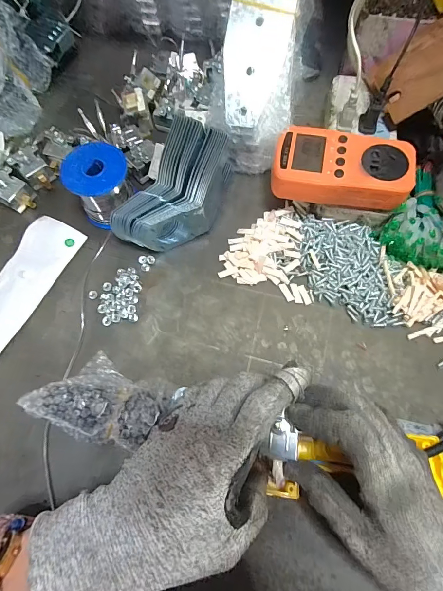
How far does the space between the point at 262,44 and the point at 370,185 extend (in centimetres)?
16.5

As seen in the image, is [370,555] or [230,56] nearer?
[370,555]

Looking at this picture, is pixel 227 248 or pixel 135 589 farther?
pixel 227 248

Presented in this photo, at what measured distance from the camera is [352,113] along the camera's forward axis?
343mm

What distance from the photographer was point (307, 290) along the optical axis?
1.071ft

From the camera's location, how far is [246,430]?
0.194 metres

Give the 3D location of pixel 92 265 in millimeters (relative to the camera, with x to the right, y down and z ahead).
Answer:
(-135, -31, 337)

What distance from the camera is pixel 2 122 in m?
0.387

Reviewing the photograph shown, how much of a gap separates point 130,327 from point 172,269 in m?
0.074

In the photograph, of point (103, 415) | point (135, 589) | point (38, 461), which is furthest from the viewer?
point (38, 461)

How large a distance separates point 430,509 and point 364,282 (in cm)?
19.4

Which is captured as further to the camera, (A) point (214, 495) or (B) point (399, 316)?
(B) point (399, 316)

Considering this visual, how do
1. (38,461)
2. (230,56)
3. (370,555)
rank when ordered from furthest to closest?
(230,56) → (38,461) → (370,555)

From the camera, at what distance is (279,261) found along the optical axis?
337mm

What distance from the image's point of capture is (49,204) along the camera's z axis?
37.1 centimetres

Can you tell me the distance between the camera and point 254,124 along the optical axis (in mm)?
316

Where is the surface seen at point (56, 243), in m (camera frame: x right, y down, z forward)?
(-0.173, -0.055, 0.340)

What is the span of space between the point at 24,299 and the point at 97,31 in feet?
1.338

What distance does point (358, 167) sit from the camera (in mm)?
297

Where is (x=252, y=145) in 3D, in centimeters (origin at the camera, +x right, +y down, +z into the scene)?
(3.3, -15.9, 34.3)

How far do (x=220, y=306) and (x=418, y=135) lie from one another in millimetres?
308

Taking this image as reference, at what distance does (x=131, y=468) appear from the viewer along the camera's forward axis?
203mm

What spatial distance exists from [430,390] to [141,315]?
0.282 metres
